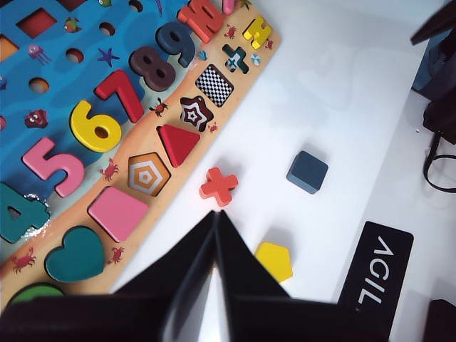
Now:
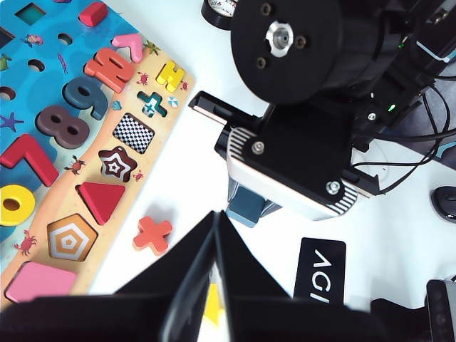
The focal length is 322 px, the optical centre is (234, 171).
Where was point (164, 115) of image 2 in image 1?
[245, 72]
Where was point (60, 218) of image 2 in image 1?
[140, 153]
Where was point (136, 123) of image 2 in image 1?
[218, 76]
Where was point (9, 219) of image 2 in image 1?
[98, 146]
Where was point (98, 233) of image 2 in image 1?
[171, 174]
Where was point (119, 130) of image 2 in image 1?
[201, 81]
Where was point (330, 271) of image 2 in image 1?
[391, 261]
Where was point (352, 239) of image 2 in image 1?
[421, 233]
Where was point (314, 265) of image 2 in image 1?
[375, 251]
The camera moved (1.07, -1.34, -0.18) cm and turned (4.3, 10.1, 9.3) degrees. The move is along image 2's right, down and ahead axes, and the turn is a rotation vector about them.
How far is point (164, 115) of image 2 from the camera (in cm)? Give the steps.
Same point in image 1: (245, 72)
Lens distortion: small
With the camera's turn undone = (245, 72) rotated by (-4.3, -10.1, -9.3) degrees = (174, 101)
Parallax in y = 101 - 115 = -14 px
Pixels from centre = 101 - 171 = -70 px
Depth = (focal length · move down - pixels from centre · move ahead) / parallax = (322 · (-1.34) - (-70) · (-0.18)) / (-14) = (-431.48 - 12.6) / (-14) = -444.08 / (-14) = 31.7 cm
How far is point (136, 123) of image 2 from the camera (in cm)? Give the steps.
Same point in image 1: (218, 76)
Lens distortion: small
With the camera's turn undone = (218, 76) rotated by (-4.3, -10.1, -9.3) degrees = (148, 108)
Parallax in y = 108 - 123 = -15 px
Pixels from centre = 108 - 171 = -63 px
Depth = (focal length · move down - pixels from centre · move ahead) / parallax = (322 · (-1.34) - (-63) · (-0.18)) / (-15) = (-431.48 - 11.34) / (-15) = -442.82 / (-15) = 29.5 cm
